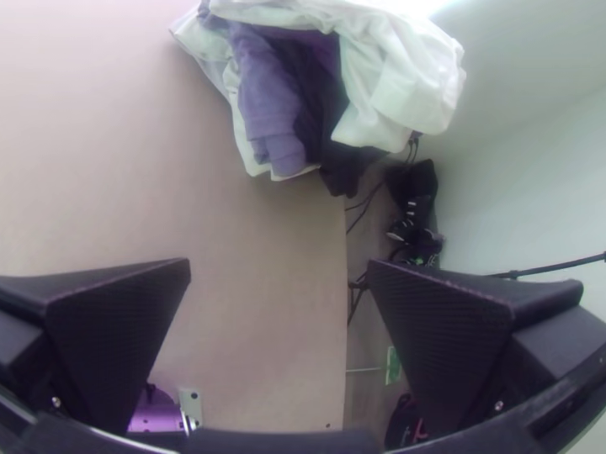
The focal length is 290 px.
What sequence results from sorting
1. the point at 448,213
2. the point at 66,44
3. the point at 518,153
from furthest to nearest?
the point at 448,213, the point at 518,153, the point at 66,44

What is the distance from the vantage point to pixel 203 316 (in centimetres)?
30.2

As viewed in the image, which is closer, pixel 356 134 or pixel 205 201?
pixel 356 134

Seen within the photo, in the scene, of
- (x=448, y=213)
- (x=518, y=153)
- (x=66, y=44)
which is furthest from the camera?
(x=448, y=213)

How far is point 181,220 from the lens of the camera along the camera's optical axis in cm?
30.7

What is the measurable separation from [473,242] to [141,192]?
5.287 feet

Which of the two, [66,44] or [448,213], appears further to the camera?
[448,213]

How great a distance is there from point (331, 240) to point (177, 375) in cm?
26.4

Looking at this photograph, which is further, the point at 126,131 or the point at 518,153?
the point at 518,153

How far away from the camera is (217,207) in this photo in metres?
0.33

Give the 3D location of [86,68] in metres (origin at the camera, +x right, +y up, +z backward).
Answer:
(-0.290, 0.205, -0.262)

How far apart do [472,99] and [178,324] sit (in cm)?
132.8

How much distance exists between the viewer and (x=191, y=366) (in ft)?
0.93

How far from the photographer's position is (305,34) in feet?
0.81

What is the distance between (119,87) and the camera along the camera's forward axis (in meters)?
0.29

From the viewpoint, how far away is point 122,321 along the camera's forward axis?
6.2cm

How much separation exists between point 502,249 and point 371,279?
1524 mm

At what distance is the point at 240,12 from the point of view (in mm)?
209

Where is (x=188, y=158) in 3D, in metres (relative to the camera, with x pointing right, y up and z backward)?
(-0.137, 0.080, -0.320)

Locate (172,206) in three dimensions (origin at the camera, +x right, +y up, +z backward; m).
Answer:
(-0.147, 0.021, -0.304)

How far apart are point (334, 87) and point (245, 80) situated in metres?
0.09

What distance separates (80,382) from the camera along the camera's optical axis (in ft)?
0.14

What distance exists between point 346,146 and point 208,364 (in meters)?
0.28
